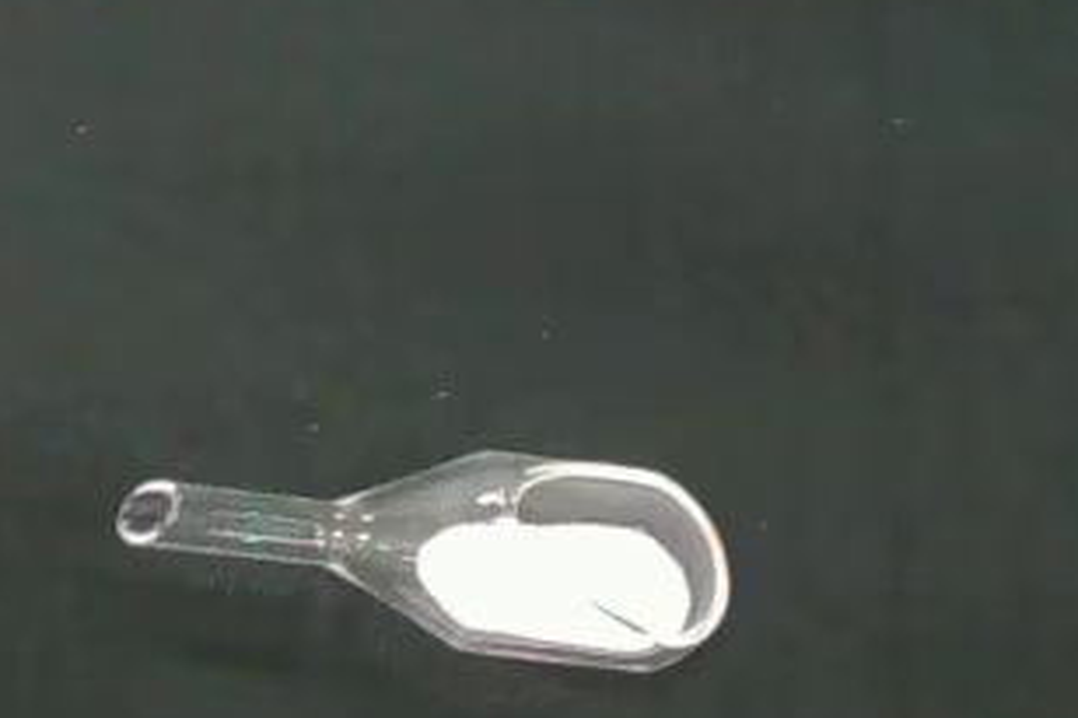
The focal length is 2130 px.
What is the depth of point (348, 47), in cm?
43.7
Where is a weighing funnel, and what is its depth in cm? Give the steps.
Location: (467, 562)
Edge pixels: (116, 512), (729, 580)
Span in the image = √((729 - 116)² + (580 - 512)²) = 617 px
Physical span ≈ 11.0 cm
Distance from the camera = focal length × physical span / span in the image = 2130 × 11.0 / 617 = 38.0 cm
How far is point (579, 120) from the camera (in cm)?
44.2
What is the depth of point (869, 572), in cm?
40.3
